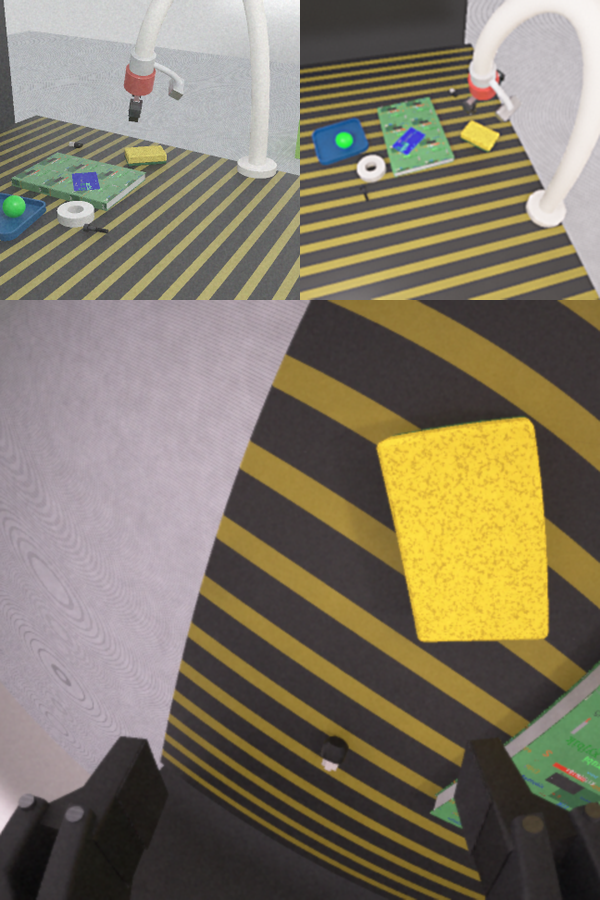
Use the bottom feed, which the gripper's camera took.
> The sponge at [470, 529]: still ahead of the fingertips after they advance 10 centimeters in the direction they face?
No
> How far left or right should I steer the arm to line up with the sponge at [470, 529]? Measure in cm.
6.1 to the right
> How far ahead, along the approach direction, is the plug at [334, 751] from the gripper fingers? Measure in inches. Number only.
5.4
